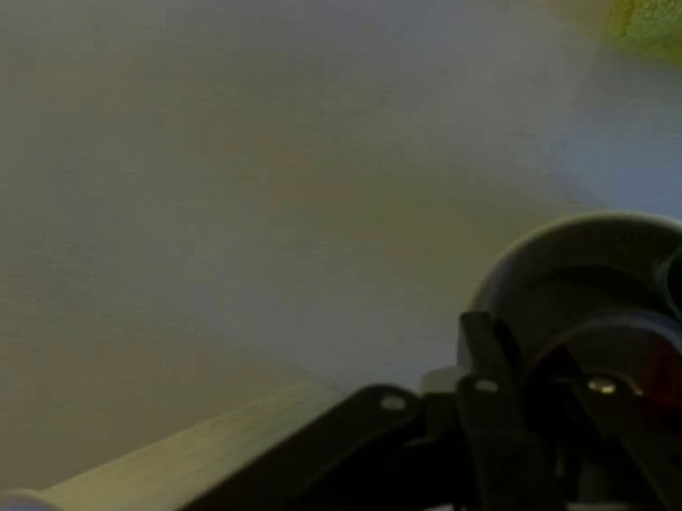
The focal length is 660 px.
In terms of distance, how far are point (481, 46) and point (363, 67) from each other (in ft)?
0.176

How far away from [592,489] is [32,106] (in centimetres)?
37.1

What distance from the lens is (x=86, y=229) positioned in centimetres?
37.8

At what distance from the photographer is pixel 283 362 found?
0.329 meters

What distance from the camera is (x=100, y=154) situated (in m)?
0.369

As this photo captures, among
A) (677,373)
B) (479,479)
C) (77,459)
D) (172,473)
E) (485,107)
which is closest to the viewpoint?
(479,479)

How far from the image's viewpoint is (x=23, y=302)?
40.4 centimetres

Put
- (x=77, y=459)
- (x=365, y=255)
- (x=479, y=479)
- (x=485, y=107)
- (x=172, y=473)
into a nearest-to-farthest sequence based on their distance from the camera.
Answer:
(x=479, y=479), (x=172, y=473), (x=485, y=107), (x=365, y=255), (x=77, y=459)

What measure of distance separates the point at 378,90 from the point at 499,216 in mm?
78

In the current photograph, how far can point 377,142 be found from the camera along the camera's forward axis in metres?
0.299

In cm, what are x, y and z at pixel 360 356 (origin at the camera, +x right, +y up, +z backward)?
(1.0, -4.7, -31.0)

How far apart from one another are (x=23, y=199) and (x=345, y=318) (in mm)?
212

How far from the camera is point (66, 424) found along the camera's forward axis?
15.63 inches

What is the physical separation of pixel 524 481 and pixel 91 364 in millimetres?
339

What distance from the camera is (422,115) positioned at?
289 millimetres

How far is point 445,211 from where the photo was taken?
0.287 meters

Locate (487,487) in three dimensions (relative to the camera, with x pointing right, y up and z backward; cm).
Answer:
(2.0, -3.2, -9.0)

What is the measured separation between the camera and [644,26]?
22.1 centimetres

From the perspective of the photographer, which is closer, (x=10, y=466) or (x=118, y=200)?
(x=118, y=200)

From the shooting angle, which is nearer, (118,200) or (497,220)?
(497,220)

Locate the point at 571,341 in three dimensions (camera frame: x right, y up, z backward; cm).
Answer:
(5.2, -2.0, -14.7)

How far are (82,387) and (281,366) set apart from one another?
13.4cm

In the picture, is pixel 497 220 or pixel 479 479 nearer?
pixel 479 479
